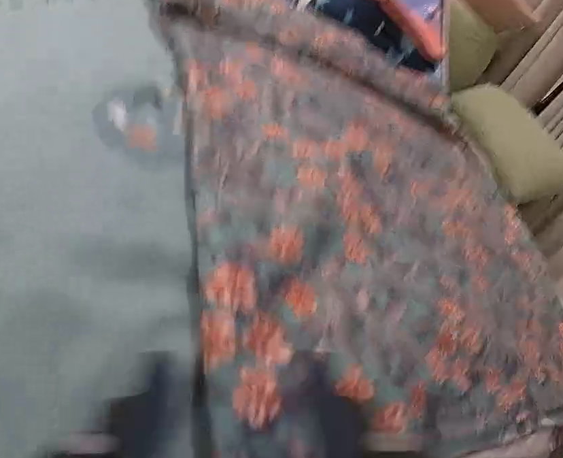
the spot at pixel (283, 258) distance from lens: 18 cm
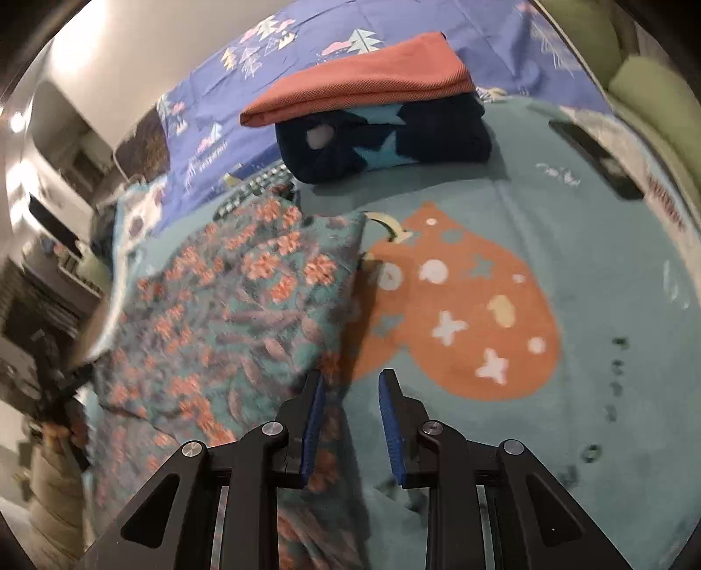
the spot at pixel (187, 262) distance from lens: 25 cm
